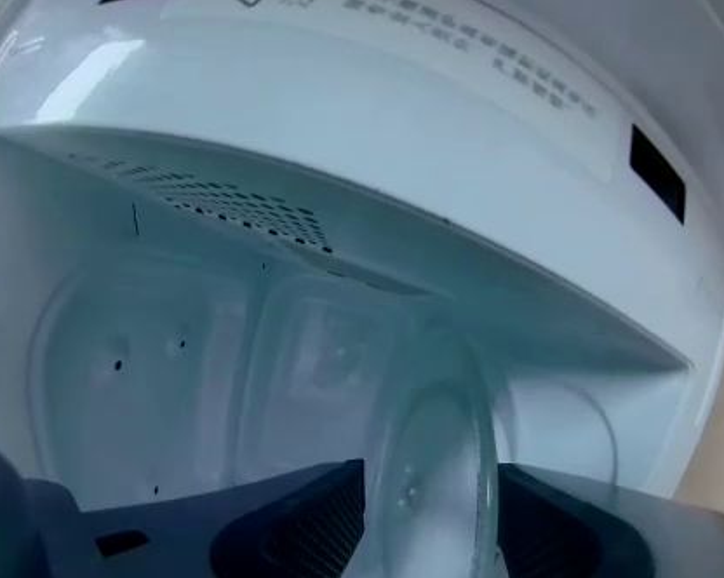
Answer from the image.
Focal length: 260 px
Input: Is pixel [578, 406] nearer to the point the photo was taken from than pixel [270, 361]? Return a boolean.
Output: true
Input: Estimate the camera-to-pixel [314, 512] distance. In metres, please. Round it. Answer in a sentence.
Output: Pixel [314, 512] sits about 0.05 m away.
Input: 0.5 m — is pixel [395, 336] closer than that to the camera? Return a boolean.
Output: true
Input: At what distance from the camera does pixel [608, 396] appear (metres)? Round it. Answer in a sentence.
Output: Pixel [608, 396] sits about 0.05 m away.
